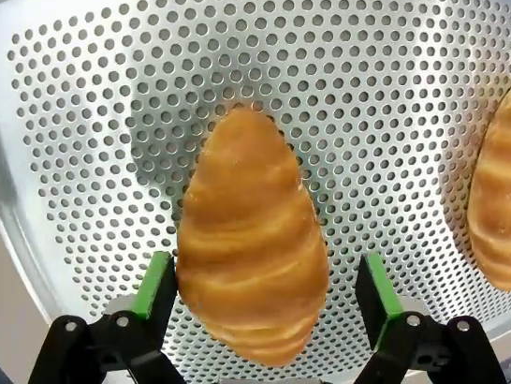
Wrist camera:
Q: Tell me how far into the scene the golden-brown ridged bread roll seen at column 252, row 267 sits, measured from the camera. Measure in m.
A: 0.125
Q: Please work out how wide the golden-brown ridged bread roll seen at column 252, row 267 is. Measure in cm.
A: 5.9
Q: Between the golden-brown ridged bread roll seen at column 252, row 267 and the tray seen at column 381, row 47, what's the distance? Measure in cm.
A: 11.0
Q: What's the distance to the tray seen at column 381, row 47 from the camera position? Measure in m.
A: 0.142
